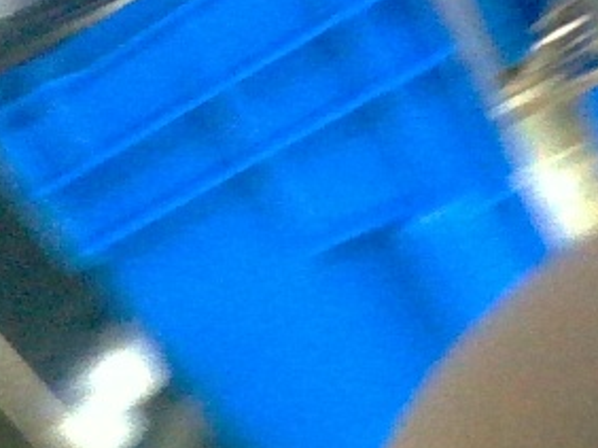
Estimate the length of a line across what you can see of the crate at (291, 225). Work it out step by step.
True span ≈ 15.4 cm
Edge pixels: (151, 331), (475, 88)
Span in pixels = √((475 - 151)² + (331 - 88)²) = 405 px
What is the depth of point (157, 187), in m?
0.302
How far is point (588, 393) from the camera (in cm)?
6.9
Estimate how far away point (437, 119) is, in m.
0.324
